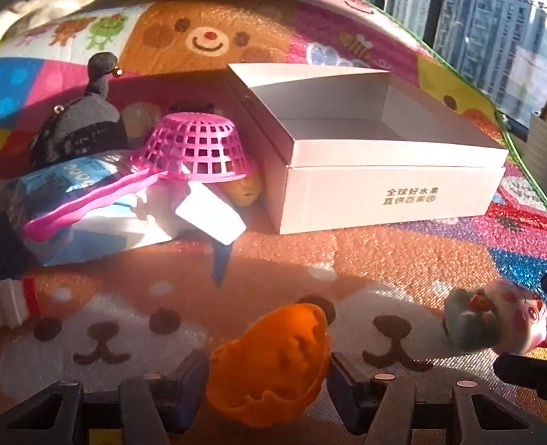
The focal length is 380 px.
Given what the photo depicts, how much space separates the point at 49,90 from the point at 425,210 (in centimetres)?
42.0

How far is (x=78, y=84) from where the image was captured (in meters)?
0.38

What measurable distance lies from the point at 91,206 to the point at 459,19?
305.5 cm

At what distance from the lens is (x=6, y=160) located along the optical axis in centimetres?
31.1

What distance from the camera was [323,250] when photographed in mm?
243

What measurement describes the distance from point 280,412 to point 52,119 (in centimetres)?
24.3

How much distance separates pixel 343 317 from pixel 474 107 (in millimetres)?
468

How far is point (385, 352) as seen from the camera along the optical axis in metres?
0.18

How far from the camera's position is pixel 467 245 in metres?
0.27

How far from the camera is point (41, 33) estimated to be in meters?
0.39

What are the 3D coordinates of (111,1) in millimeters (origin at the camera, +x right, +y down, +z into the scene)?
(-336, -486, 655)

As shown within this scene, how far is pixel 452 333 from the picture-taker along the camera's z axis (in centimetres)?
18.3

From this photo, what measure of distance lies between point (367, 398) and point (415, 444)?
0.07m

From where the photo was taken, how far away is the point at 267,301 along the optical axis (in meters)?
0.20

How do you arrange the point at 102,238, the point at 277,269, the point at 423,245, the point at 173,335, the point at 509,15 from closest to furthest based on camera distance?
the point at 173,335, the point at 102,238, the point at 277,269, the point at 423,245, the point at 509,15

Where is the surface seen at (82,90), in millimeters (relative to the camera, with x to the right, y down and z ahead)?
(-219, -161, 382)

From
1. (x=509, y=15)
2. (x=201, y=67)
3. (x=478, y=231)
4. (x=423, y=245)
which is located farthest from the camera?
(x=509, y=15)

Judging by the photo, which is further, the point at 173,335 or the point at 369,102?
the point at 369,102

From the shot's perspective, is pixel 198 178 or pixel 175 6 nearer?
pixel 198 178

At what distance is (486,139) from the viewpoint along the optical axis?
0.29m

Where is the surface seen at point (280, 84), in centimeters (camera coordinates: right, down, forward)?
(0.8, -14.8, 38.4)

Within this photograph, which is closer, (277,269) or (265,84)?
(277,269)

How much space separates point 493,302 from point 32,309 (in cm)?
24.3
